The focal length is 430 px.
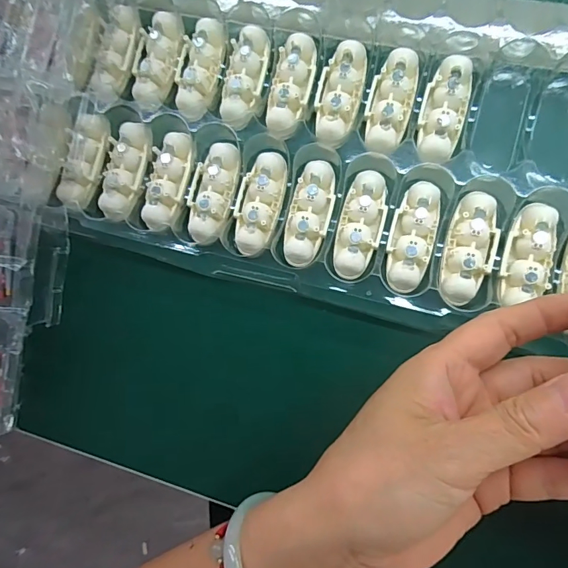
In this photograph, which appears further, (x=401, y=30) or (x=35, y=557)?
(x=35, y=557)

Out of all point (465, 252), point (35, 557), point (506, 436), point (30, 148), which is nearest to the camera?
point (506, 436)

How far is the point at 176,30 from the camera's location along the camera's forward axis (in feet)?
0.92

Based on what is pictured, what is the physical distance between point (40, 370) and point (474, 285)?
0.26 metres

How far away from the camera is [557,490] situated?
16.3 cm

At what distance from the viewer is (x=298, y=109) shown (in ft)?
0.87

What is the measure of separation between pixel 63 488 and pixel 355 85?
3.828ft

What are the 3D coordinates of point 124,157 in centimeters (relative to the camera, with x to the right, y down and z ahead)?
(-10.2, -8.0, 27.2)

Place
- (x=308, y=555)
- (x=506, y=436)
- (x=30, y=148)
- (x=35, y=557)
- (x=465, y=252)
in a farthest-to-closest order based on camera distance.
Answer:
(x=35, y=557) → (x=30, y=148) → (x=465, y=252) → (x=308, y=555) → (x=506, y=436)

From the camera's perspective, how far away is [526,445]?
0.15m

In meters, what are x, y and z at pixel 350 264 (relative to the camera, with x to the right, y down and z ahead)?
(0.038, -0.011, 0.246)

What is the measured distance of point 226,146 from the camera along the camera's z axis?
0.861ft

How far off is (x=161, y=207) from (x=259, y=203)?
0.204ft

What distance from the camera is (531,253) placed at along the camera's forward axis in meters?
0.23

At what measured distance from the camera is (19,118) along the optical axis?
256 millimetres

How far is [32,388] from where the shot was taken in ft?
0.88

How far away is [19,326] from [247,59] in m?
0.21

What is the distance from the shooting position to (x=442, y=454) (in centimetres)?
15.1

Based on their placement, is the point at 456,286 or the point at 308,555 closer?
the point at 308,555

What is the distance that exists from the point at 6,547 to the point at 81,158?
4.324 feet

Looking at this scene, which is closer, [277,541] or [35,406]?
[277,541]

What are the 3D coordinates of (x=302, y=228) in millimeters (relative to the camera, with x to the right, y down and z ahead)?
(11, -32, 250)

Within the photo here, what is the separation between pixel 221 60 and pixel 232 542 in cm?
27.2
